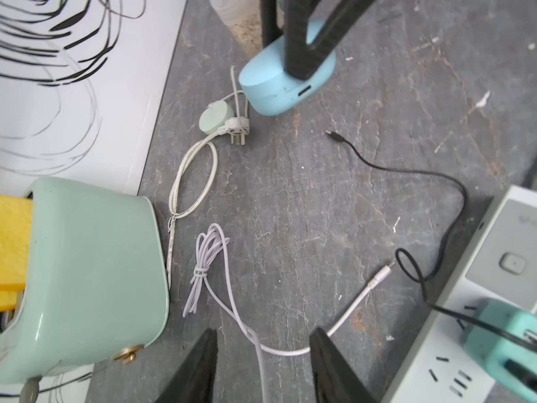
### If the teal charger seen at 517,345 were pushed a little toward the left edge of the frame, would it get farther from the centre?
No

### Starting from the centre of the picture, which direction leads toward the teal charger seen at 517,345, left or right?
Right

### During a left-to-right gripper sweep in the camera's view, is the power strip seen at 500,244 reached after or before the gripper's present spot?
After

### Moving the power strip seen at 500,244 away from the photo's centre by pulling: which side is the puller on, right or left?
Right

